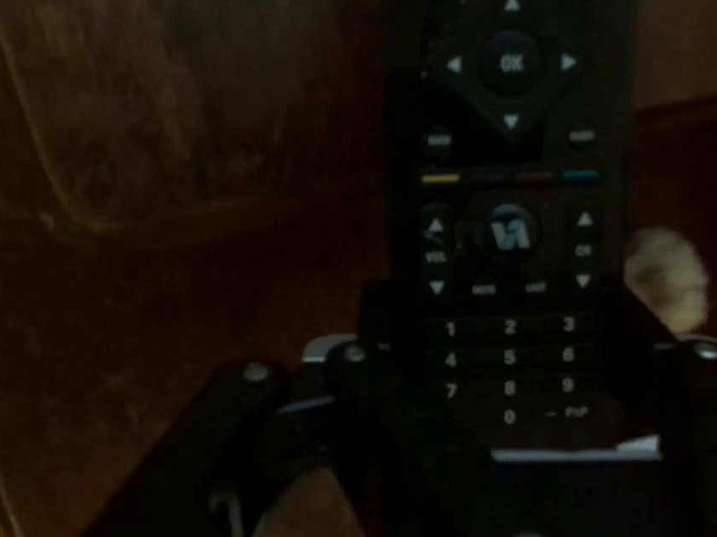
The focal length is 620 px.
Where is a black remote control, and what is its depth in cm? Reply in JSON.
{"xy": [507, 1], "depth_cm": 13.3}
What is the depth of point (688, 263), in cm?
30.7
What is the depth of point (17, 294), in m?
0.278
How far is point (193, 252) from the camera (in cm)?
29.3
